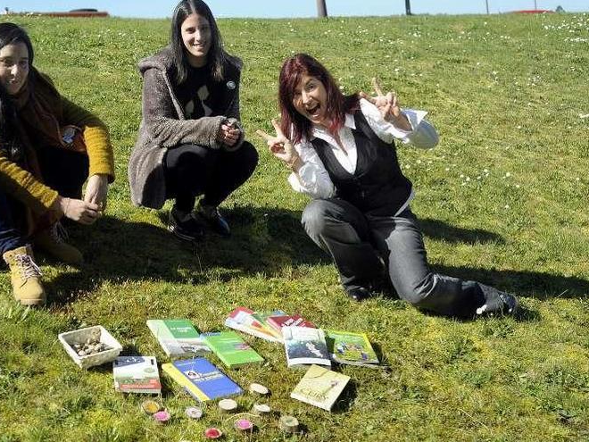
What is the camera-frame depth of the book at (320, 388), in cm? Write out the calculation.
Edges: (290, 396), (350, 377)
Actual size across the view ≈ 32.6 cm
Apparent size = sqrt((350 - 290)^2 + (396 - 377)^2) = 63 px
Focal length ≈ 750 px
Distance from the camera = focal length * actual size / apparent size = 750 * 32.6 / 63 = 388.1 cm
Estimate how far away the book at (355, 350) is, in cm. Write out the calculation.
Edges: (325, 330), (379, 364)
Actual size across the view ≈ 37.0 cm
Apparent size = sqrt((379 - 325)^2 + (364 - 330)^2) = 64 px
Distance from the camera = focal length * actual size / apparent size = 750 * 37.0 / 64 = 433.6 cm
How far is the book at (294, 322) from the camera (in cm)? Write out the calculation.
Edges: (267, 318), (316, 327)
Actual size across the view ≈ 30.6 cm
Apparent size = sqrt((316 - 267)^2 + (327 - 318)^2) = 50 px
Distance from the camera = focal length * actual size / apparent size = 750 * 30.6 / 50 = 459.0 cm
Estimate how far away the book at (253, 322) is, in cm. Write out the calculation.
Edges: (225, 320), (282, 339)
Actual size across the view ≈ 36.8 cm
Apparent size = sqrt((282 - 225)^2 + (339 - 320)^2) = 60 px
Distance from the camera = focal length * actual size / apparent size = 750 * 36.8 / 60 = 460.0 cm
